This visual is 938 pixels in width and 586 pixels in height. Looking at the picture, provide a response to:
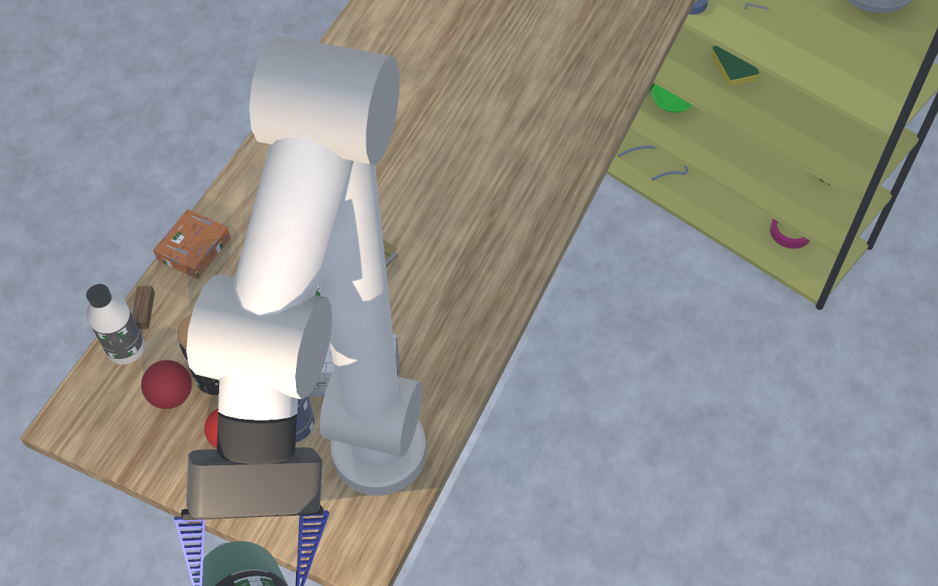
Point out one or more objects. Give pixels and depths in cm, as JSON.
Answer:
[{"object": "ball", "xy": [166, 384], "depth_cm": 152.3}, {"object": "box", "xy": [192, 244], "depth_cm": 169.1}]

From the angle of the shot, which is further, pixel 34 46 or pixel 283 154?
pixel 34 46

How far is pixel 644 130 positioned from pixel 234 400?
1811 mm

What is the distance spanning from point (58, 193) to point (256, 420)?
203.3 cm

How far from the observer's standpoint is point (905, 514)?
234.2 centimetres

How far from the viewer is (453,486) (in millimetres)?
2390

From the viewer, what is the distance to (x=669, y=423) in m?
2.464

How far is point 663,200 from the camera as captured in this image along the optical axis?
2.785m

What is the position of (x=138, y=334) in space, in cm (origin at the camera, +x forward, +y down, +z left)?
(159.9, 5.8, 46.1)

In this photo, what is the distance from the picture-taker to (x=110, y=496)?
2.390m

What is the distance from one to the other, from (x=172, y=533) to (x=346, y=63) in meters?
1.630

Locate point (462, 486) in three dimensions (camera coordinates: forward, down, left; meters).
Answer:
(2.391, 0.404, 0.013)

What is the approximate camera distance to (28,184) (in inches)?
112.49

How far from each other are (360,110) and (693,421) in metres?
1.686

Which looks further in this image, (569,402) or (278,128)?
(569,402)

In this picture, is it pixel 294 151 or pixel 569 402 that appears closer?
pixel 294 151

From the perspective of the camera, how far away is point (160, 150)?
2.914 metres

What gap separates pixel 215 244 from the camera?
1.697 m
